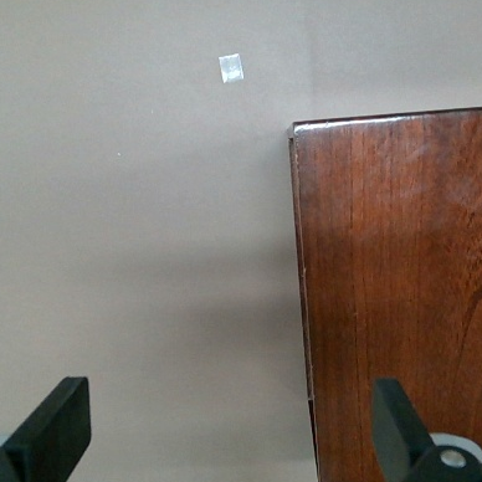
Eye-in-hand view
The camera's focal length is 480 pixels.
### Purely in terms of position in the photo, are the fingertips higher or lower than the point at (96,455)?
The fingertips are higher in the photo.

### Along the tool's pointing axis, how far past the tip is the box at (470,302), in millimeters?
Something like 206mm.

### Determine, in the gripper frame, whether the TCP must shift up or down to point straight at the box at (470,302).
Shift down.

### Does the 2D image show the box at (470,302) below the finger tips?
No.

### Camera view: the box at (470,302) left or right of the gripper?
For the box at (470,302), it's right.

